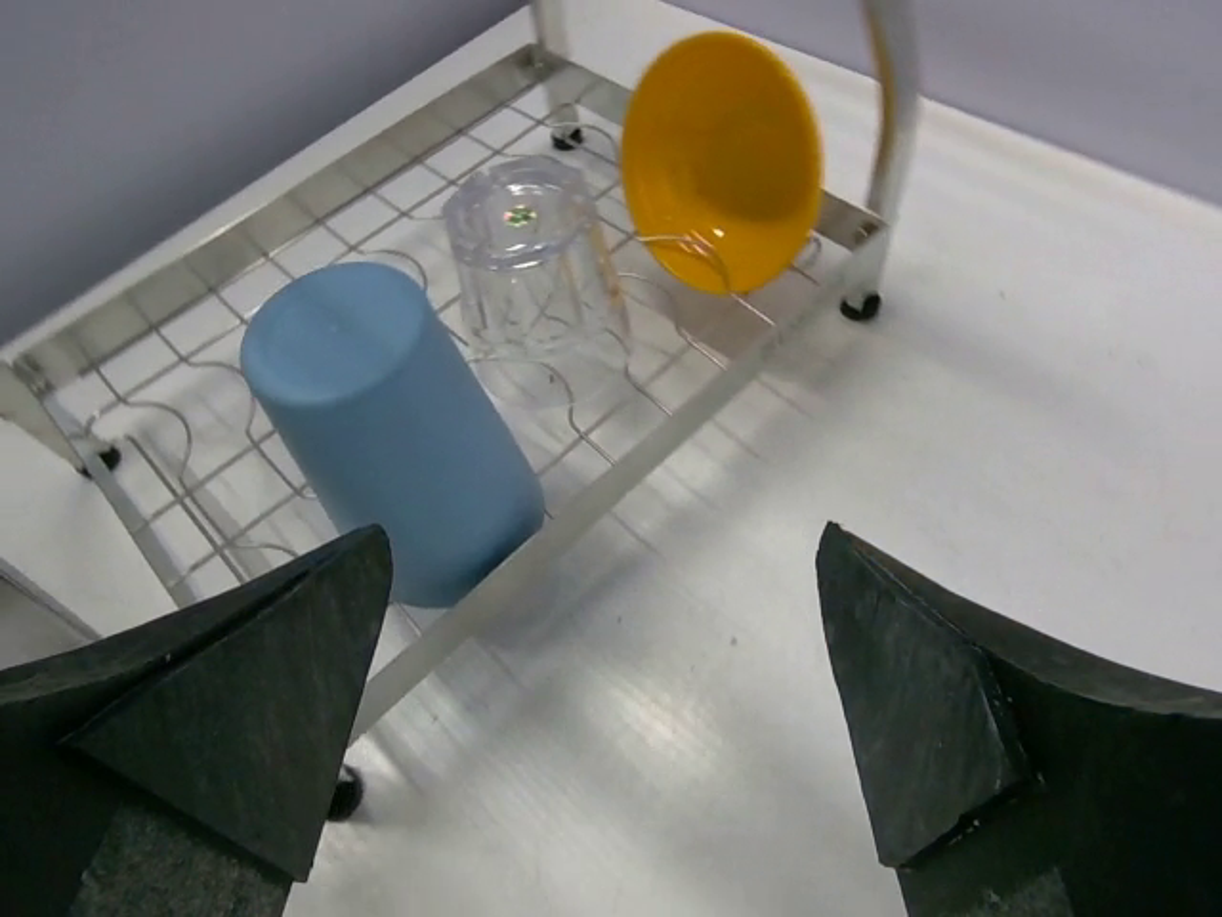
Query: If the robot kept only the right half of the image, would the cup still be visible?
Options: yes | no
Result: no
Query: Is a right pan the correct fix for the cup being off-centre?
Options: no | yes
Result: no
